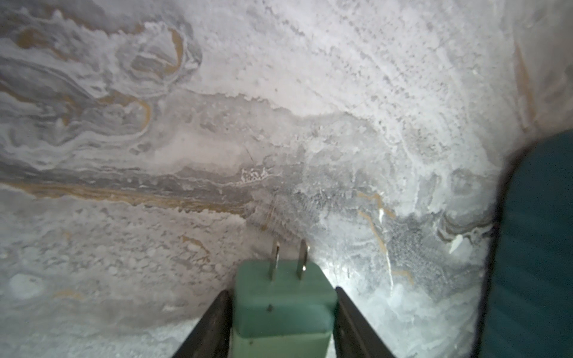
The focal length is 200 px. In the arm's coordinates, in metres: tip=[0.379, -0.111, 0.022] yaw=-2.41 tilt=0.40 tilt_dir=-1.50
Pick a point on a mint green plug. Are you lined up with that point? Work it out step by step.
Mint green plug: pixel (280, 309)
Where the gripper would land: (282, 295)
Error right in the picture ≈ -0.006 m
Error up in the picture ≈ 0.010 m (measured parallel to the ground, though from here the point appears below the landing spot)
Picture right, in the arm's axes = (cos(yaw), sin(yaw)) = (cos(-2.41), sin(-2.41)) = (-0.744, -0.668)
Picture up, in the arm's axes = (-sin(yaw), cos(yaw)) = (0.668, -0.744)
Move = error right · picture right + error up · picture up = -0.006 · (-0.744, -0.668) + 0.010 · (0.668, -0.744) = (0.011, -0.003) m
New position = tip + move = (0.379, -0.111) + (0.011, -0.003) = (0.390, -0.114) m
Distance to move = √(0.011² + (-0.003)²) = 0.011 m
Lined up (within 0.02 m)? 0.011 < 0.02, so yes
